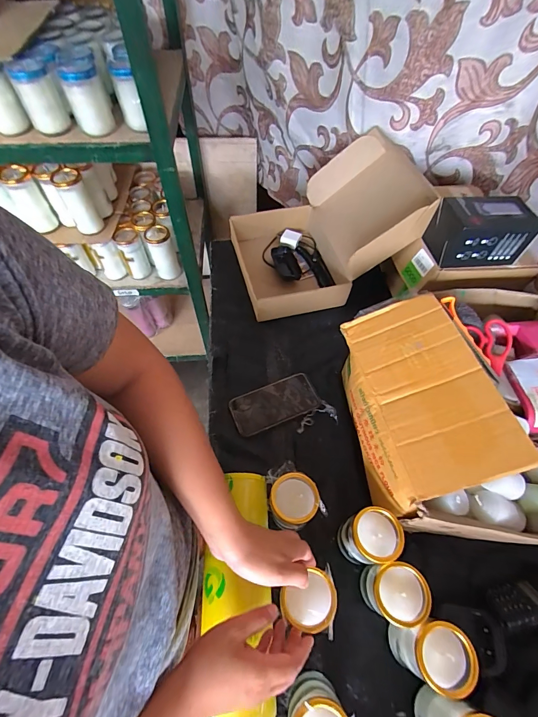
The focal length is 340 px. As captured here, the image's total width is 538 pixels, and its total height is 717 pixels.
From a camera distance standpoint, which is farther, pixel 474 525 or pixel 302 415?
pixel 302 415

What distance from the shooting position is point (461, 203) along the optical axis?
562mm

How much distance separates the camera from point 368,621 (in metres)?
0.473

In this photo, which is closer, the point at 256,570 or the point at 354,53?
the point at 256,570

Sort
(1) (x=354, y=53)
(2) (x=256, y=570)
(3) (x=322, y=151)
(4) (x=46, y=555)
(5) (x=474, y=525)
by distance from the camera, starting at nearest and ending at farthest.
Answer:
(4) (x=46, y=555), (2) (x=256, y=570), (5) (x=474, y=525), (1) (x=354, y=53), (3) (x=322, y=151)

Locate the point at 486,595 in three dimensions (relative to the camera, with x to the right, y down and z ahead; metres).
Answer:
(0.303, 0.330, 0.471)

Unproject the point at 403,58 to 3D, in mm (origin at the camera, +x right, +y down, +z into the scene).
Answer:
(248, -553, 623)

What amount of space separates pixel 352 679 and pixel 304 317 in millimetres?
593

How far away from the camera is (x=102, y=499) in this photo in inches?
7.65

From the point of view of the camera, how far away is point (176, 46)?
830mm

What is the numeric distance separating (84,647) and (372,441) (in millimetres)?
393

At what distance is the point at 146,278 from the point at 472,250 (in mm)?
817

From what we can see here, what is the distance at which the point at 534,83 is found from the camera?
63.2 cm

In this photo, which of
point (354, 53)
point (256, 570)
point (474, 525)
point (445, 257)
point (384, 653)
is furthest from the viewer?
point (354, 53)

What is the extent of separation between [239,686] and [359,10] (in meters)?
0.975

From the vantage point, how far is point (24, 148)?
0.657 metres

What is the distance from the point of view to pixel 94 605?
191mm

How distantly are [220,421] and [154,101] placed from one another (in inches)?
22.47

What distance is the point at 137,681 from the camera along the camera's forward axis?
28.0cm

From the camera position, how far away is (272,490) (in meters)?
0.456

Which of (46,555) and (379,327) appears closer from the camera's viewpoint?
(46,555)

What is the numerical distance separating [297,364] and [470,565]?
425mm

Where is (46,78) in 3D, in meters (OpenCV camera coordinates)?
(-0.387, -0.486, 0.585)
